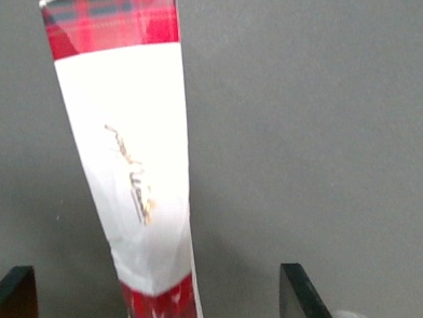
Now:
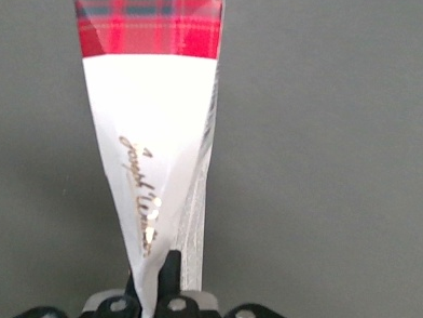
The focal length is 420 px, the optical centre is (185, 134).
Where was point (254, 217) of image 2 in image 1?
[273, 247]
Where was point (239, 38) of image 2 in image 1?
[255, 43]
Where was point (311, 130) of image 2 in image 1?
[337, 146]
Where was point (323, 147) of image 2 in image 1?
[351, 166]
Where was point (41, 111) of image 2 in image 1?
[33, 126]
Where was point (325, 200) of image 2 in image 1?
[354, 227]
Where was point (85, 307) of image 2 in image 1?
on the gripper
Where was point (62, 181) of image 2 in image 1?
[55, 204]
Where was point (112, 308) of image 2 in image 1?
on the gripper
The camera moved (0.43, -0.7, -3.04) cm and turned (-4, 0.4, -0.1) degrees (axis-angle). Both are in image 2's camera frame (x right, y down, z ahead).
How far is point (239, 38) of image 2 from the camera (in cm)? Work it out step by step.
Match in image 1: (255, 43)
Lens distortion: small
Without the rotation = (255, 43) rotated by (4, -0.4, 0.1) degrees = (253, 12)
Parallax in y = 12 - 38 = -26 px
Pixels from centre = 12 - 134 = -122 px
Depth = (focal length * move down - pixels from centre * move ahead) / parallax = (420 * (-0.7) - (-122) * (-3.04)) / (-26) = (-294 - 370.88) / (-26) = -664.88 / (-26) = 25.6 cm
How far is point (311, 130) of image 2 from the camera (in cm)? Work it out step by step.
Match in image 1: (337, 146)
Lens distortion: small
Without the rotation = (337, 146) rotated by (4, -0.4, 0.1) degrees = (334, 117)
Parallax in x = 334 - 311 = 23 px
Pixels from centre = 334 - 185 = 149 px
Depth = (focal length * move right - pixels from centre * move ahead) / parallax = (420 * 0.43 - 149 * (-3.04)) / 23 = (180.6 - (-452.96)) / 23 = 633.56 / 23 = 27.5 cm
